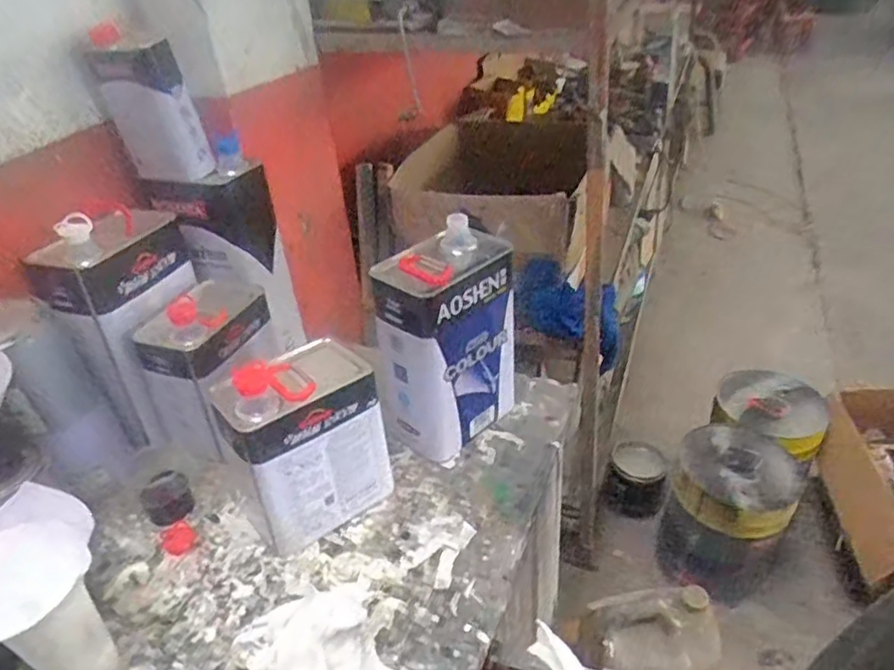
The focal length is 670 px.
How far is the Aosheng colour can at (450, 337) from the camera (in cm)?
87.5
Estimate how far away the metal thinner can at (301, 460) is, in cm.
77.9
